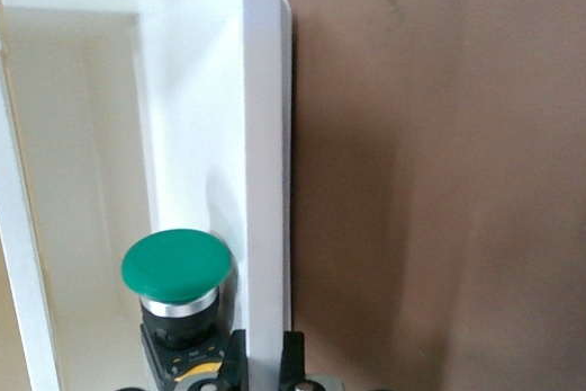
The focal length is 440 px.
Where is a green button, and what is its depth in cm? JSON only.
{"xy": [174, 265], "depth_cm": 15.2}
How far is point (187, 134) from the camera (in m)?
0.20
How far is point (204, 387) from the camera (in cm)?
12.0
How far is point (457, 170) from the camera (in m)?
0.17
